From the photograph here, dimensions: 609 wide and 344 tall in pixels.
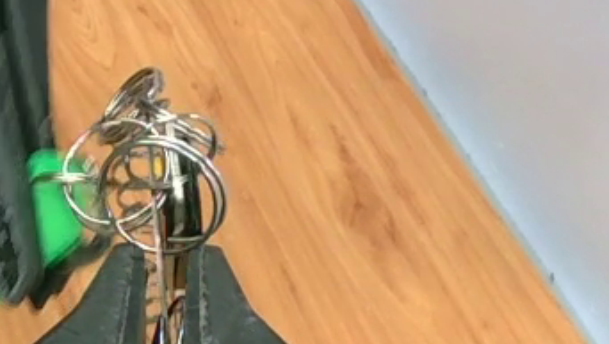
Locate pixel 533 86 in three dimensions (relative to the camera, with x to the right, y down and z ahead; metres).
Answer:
(0.208, -0.080, 0.761)

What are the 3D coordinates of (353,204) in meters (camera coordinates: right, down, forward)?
(0.040, 0.028, 0.689)

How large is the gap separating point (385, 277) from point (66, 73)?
1.032 feet

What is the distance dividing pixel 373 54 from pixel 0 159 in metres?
0.703

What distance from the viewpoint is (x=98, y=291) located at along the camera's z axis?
0.375 ft

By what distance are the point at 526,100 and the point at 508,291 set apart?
18.2cm

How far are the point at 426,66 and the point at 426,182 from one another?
15.7cm

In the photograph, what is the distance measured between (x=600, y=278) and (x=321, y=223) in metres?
0.264

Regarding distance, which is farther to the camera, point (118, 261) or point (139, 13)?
point (139, 13)

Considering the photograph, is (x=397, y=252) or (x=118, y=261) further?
(x=397, y=252)

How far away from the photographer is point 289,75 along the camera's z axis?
2.462ft

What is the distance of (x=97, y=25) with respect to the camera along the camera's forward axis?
0.666 metres

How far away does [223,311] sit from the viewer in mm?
106

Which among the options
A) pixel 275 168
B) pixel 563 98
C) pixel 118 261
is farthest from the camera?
pixel 563 98

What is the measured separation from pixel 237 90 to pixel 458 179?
0.769 ft

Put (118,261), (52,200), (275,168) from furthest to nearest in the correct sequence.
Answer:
1. (275,168)
2. (52,200)
3. (118,261)

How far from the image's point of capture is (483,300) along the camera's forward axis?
696 mm

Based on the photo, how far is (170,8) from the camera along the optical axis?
0.726 meters

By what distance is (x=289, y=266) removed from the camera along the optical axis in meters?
0.614

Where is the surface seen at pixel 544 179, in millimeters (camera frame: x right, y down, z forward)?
(218, 7, 765)

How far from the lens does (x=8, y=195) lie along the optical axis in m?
0.157

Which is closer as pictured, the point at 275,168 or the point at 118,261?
the point at 118,261

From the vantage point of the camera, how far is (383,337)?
2.025 ft
